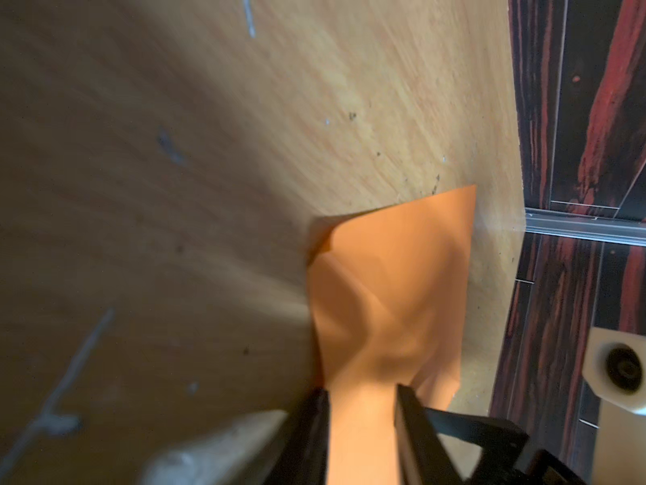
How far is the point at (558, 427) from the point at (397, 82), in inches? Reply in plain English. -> The 3D distance between the point at (558, 427) and the point at (397, 82) comes to 26.8 in.
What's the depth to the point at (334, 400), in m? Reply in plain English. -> The point at (334, 400) lies at roughly 0.102 m from the camera.
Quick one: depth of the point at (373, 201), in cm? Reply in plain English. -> From the viewpoint of this photo, the point at (373, 201) is 10.6 cm away.
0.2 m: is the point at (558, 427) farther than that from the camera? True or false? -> true
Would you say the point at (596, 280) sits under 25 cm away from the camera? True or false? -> false
